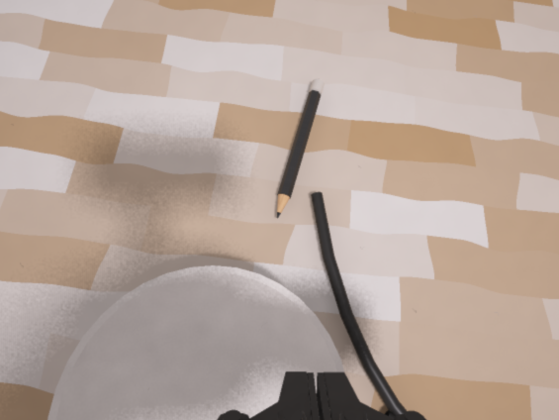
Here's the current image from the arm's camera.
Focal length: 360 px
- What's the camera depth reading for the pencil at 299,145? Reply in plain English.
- 200 millimetres.
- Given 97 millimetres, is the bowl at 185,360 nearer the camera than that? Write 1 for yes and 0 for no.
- 0
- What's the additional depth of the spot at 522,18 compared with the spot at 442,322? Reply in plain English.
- 64 millimetres more distance.
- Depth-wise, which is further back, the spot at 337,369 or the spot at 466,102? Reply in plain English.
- My answer is the spot at 466,102.
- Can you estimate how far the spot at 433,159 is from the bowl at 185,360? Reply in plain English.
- The distance is about 171 millimetres.
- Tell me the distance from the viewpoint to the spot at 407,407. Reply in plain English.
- It's 166 millimetres away.
